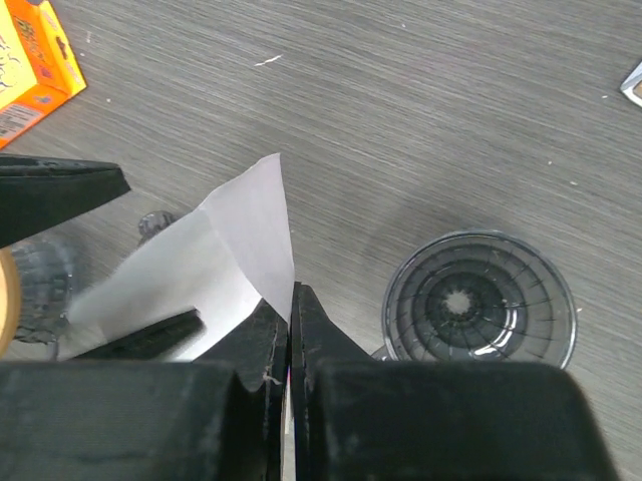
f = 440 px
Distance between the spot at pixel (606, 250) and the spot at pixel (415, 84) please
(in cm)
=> I'd say 18.4 centimeters.
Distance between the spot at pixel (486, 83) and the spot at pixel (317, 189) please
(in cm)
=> I'd say 15.1 centimeters.
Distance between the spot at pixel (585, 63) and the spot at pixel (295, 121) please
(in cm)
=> I'd say 21.8 centimeters.
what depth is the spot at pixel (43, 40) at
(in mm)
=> The depth is 403 millimeters.
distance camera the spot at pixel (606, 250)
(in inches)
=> 12.4 inches, roughly.
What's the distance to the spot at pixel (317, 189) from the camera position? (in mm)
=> Close to 357 millimeters.
